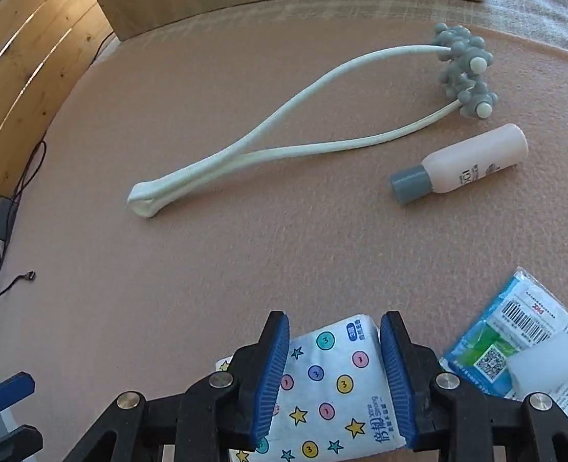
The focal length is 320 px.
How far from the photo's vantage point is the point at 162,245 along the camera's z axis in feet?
0.660

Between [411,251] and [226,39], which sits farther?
[226,39]

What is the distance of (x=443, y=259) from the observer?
129 millimetres

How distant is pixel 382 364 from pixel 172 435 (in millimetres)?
76

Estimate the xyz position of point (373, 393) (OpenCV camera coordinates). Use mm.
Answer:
(31, 58, 99)

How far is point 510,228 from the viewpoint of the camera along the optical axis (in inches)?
4.72

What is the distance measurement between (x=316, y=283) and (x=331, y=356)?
0.044m

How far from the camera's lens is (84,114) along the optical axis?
36.7cm

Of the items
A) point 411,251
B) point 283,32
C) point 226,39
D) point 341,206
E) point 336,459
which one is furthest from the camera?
point 226,39

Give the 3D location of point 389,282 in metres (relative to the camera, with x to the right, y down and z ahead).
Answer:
(0.048, 0.023, 0.136)

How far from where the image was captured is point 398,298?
0.132 m

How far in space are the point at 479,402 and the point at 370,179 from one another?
12.1 centimetres

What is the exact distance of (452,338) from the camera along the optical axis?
0.116m

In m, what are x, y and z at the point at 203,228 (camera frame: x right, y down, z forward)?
(-0.049, -0.002, 0.191)

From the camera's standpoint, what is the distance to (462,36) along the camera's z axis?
4.51 inches

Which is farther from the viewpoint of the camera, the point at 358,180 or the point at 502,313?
the point at 358,180

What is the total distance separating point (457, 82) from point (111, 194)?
274mm

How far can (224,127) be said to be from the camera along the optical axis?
0.218m

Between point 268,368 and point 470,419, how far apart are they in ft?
0.189

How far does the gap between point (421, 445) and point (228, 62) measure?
0.293m

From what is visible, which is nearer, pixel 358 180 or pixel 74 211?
pixel 358 180

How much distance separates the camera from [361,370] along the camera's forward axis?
0.105m

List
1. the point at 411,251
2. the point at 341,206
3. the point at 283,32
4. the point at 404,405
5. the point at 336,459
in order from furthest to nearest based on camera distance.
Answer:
1. the point at 283,32
2. the point at 341,206
3. the point at 411,251
4. the point at 336,459
5. the point at 404,405
